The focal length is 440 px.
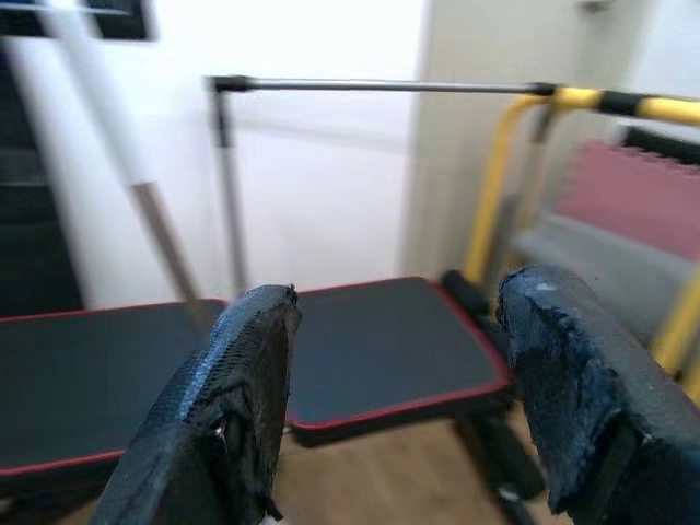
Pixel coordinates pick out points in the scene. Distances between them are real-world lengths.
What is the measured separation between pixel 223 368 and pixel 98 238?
2.945ft

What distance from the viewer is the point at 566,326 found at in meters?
0.072

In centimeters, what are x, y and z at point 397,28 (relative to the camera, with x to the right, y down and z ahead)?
(9.7, -45.3, 88.2)

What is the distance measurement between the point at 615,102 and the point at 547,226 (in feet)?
0.986

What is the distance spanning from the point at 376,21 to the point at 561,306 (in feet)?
2.993

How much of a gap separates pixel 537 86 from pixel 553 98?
4.7 cm

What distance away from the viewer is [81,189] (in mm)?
786

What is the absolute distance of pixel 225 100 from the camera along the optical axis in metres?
0.756

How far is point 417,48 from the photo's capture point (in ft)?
3.058

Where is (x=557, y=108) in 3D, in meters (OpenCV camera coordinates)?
(0.478, -0.338, 1.013)

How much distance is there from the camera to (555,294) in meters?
0.079

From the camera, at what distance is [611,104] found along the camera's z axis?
2.966 ft

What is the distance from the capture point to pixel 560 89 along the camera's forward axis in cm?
99.0

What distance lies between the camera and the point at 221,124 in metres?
0.762

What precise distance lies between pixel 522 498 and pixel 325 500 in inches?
14.33

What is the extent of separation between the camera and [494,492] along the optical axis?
33.84 inches

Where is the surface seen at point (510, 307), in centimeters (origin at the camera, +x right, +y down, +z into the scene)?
(3.3, 1.1, 9.1)
